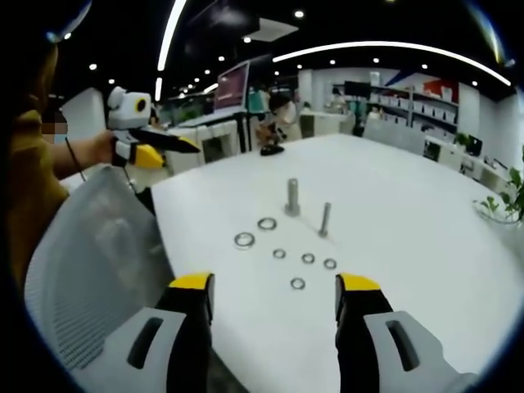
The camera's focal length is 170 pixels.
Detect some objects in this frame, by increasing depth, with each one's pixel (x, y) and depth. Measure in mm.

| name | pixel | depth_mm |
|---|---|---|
| metal ring washer | [297, 283] | 197 |
| metal ring washer | [329, 264] | 217 |
| metal ring washer | [308, 258] | 231 |
| metal ring washer | [278, 253] | 244 |
| silver metal bolt | [322, 232] | 265 |
| metal ring washer | [244, 241] | 271 |
| metal ring washer | [268, 223] | 304 |
| silver metal bolt | [292, 209] | 317 |
| computer monitor | [231, 92] | 748 |
| computer monitor | [351, 88] | 2486 |
| white desk | [324, 123] | 2726 |

